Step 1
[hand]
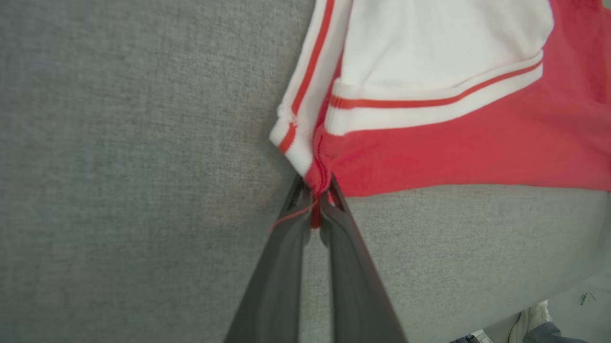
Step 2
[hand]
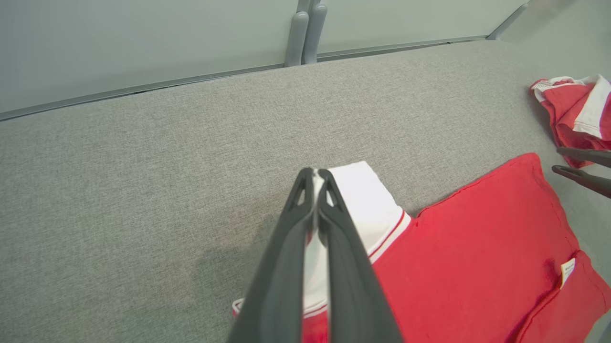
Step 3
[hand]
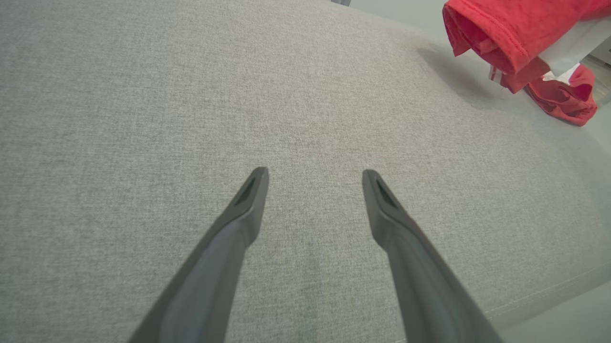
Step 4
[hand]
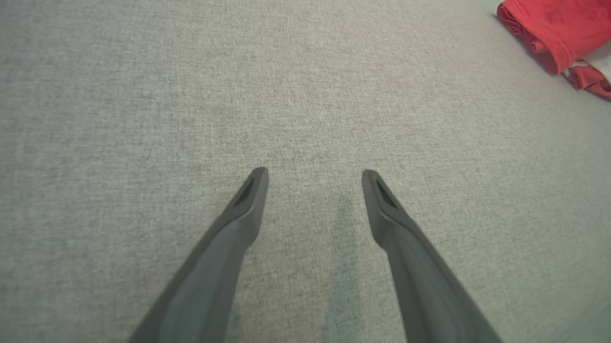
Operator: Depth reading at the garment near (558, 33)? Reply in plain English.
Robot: 0.283 metres from the camera.
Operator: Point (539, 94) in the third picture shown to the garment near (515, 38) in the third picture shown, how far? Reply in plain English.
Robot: Around 0.221 metres.
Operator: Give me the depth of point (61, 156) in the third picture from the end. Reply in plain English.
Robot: Close to 0.188 metres.
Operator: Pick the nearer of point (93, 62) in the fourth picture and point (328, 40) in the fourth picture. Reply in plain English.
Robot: Point (93, 62) in the fourth picture is in front.
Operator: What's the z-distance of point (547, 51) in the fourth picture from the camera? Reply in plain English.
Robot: Point (547, 51) in the fourth picture sits about 0.273 metres away.
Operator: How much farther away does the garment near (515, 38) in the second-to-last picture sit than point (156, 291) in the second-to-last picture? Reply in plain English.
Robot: 0.119 metres behind.
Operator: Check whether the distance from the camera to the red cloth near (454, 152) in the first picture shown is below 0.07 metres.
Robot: no
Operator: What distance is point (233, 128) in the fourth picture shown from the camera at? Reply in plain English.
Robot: Depth: 0.112 metres.
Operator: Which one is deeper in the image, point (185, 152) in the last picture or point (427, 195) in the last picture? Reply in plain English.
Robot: It would be point (427, 195) in the last picture.
